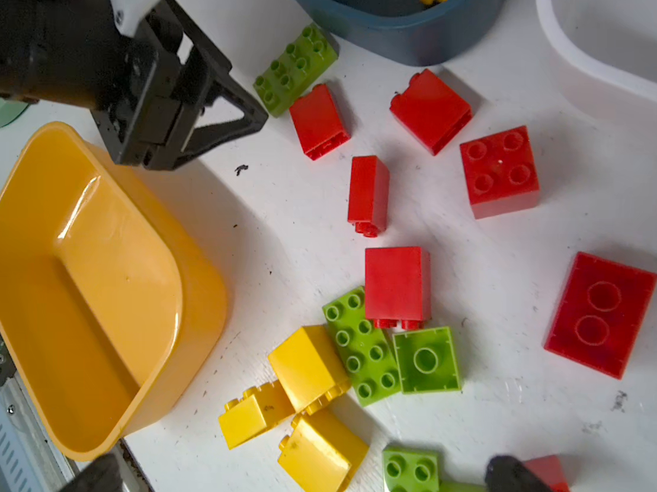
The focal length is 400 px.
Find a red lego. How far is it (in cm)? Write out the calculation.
Position in the image: (607, 293)
Endpoints: (582, 363), (618, 263)
Size in the image = √((618 − 582)² + (363 − 263)²) = 106 px
Actual size ≈ 4.8 cm
Depth = focal length × actual size / size in the image = 400 × 4.8 / 106 = 18.1 cm
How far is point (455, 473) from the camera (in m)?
0.227
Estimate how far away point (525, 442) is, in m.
0.213
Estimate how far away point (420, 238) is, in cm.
25.1
